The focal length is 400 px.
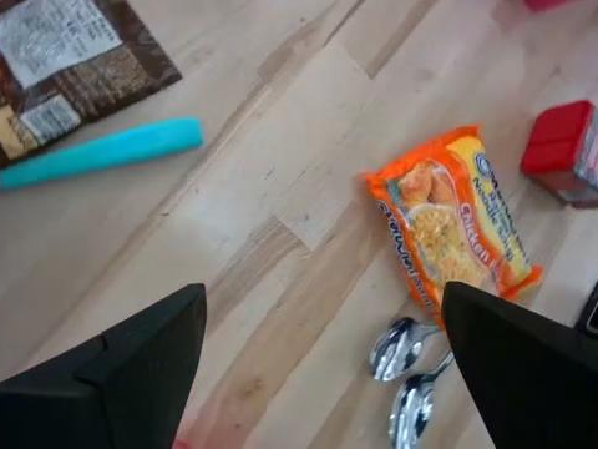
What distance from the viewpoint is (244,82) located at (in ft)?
0.87

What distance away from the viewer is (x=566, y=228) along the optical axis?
39.6 centimetres

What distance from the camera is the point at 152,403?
0.07 meters

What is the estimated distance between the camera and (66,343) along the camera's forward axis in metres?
0.22

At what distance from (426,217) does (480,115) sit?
12.7 cm

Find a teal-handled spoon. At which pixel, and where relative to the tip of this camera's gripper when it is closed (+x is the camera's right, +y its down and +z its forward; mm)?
(92, 157), offset (-120, -57, 108)

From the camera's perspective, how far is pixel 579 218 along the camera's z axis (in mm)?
404

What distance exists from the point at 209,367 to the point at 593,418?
228 millimetres

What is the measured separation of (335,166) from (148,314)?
22.4cm

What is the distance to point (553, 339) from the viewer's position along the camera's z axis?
72 millimetres

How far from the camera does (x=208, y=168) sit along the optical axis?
10.02 inches

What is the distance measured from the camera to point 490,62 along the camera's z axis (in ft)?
1.16

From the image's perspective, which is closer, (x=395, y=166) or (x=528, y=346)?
(x=528, y=346)

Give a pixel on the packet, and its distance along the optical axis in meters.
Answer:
[455, 218], 0.291 meters

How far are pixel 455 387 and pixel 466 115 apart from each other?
22.9 centimetres

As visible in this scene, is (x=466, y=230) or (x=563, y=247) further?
(x=563, y=247)

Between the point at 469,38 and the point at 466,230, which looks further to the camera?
the point at 469,38

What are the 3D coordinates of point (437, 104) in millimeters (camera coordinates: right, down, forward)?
(112, -98, 330)

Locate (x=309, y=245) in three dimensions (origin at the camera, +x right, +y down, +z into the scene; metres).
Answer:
(0.007, 0.014, 0.284)
